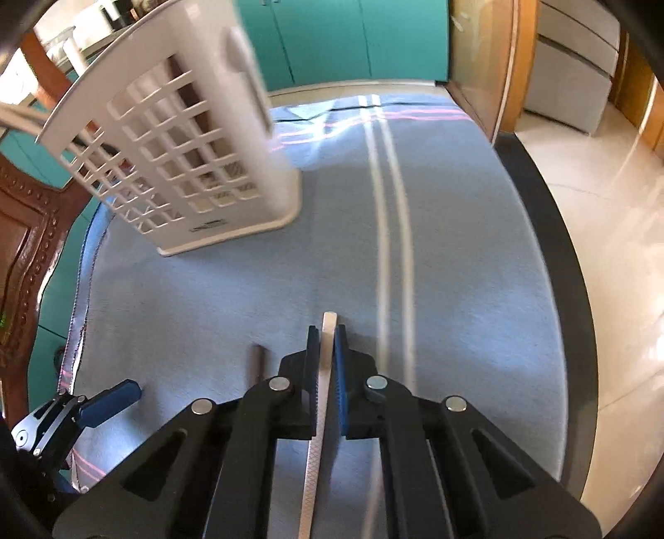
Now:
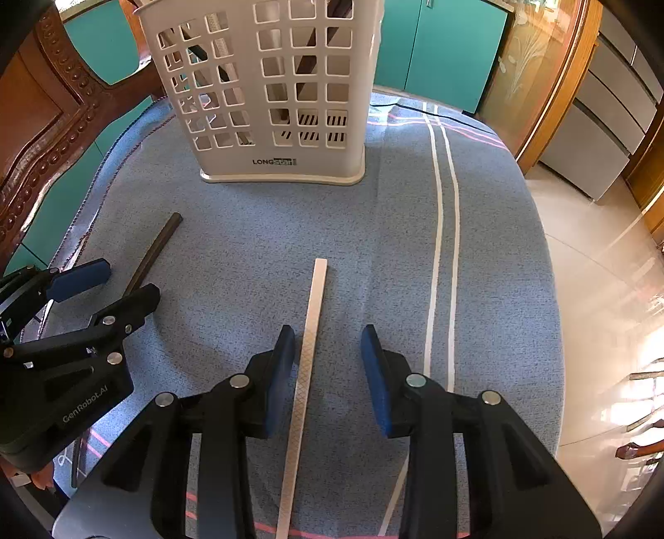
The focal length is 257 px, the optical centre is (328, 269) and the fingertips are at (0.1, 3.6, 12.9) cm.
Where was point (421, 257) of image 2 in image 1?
[367, 286]
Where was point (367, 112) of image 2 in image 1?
[270, 147]
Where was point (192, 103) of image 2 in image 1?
[117, 199]
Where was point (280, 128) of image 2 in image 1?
[194, 198]
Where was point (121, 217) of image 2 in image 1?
[107, 305]
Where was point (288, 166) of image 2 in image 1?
[221, 226]
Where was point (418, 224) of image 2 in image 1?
[360, 255]
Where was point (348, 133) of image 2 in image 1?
[254, 181]
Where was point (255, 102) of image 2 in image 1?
[159, 183]
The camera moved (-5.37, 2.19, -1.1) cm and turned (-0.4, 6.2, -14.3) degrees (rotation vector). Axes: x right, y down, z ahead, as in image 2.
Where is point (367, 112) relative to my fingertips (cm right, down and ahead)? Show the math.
In image 1: (270, 147)
Lens distortion: too large to triangulate
Depth ≈ 13.1 cm
Right of the camera ≈ 2.3 cm
Down from the camera ≈ -9.4 cm
Offset = (right, down, depth) - fingertips = (2.3, -9.4, 13.1) - (0.1, 3.6, 12.9) = (2.2, -13.0, 0.2) cm
Would the fingertips close on that exact spot? no
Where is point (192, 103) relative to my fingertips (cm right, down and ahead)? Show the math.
In image 1: (117, 199)
Lens distortion: too large to triangulate
Depth ≈ 12.1 cm
Right of the camera ≈ -8.7 cm
Down from the camera ≈ -10.6 cm
Offset = (right, down, depth) - fingertips = (-8.7, -10.6, 12.1) - (0.1, 3.6, 12.9) = (-8.8, -14.2, -0.8) cm
Would the fingertips close on that exact spot? no
